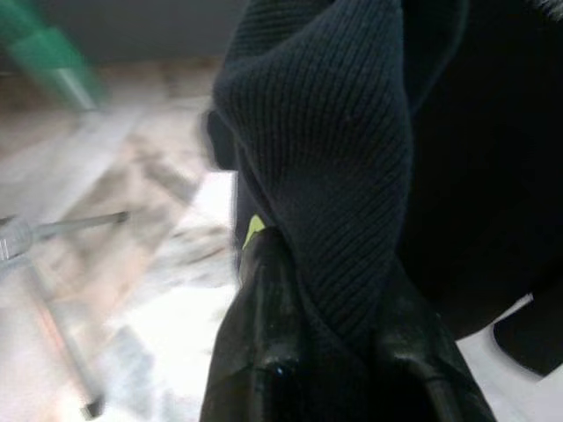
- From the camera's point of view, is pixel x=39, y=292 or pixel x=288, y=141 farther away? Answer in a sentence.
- Comparing pixel x=288, y=141 with pixel x=39, y=292, the object at greater depth is pixel x=39, y=292.
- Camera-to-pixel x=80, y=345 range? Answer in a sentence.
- Pixel x=80, y=345 is at a depth of 761 millimeters.
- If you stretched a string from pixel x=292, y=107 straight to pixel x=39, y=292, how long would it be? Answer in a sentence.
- The Euclidean distance from pixel x=292, y=107 to pixel x=39, y=292 measures 970 millimeters.
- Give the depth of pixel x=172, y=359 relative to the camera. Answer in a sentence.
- Pixel x=172, y=359 has a depth from the camera of 735 millimeters.
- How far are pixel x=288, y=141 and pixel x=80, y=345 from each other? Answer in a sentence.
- The 3D distance between pixel x=288, y=141 and pixel x=80, y=345 comes to 875 millimeters.
